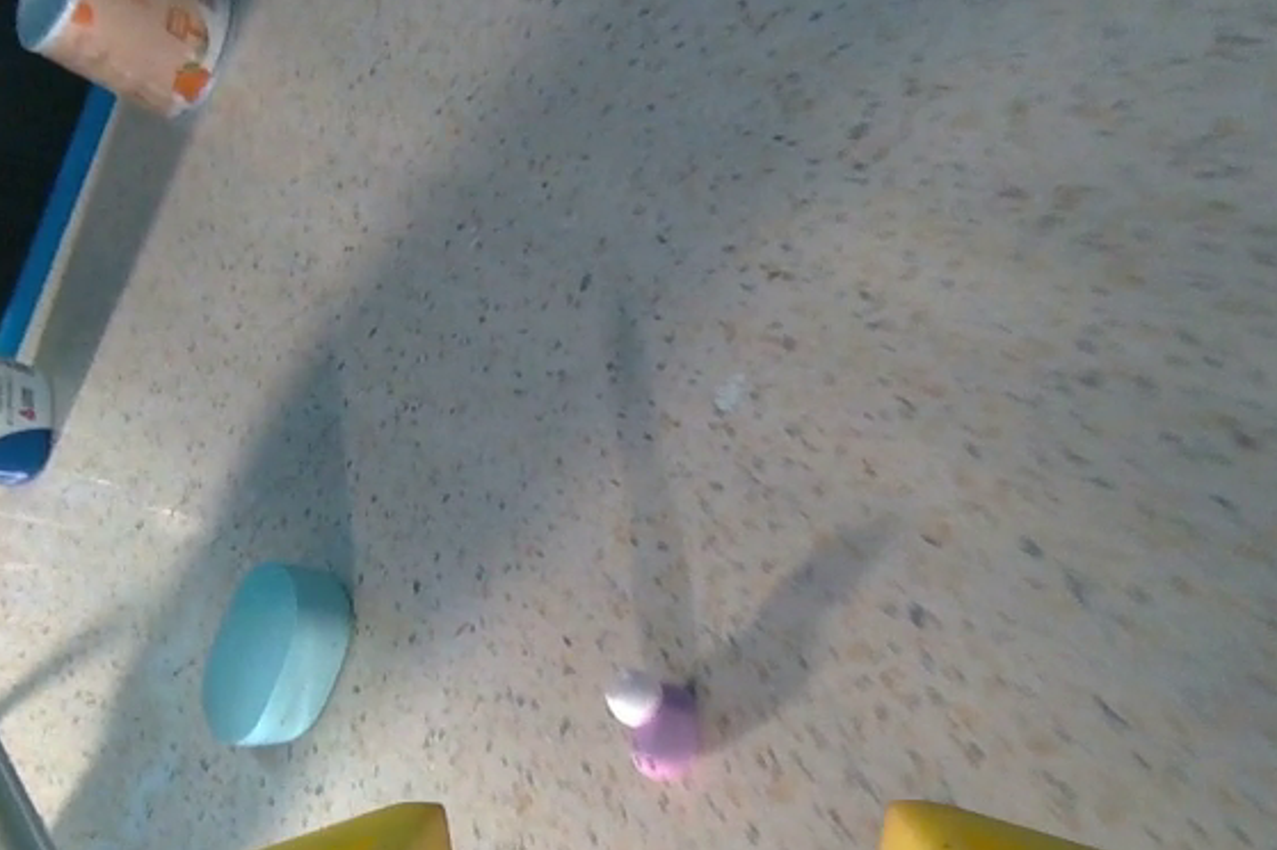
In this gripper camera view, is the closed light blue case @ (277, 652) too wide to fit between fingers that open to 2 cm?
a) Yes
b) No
a
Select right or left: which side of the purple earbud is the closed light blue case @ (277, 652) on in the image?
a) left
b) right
a
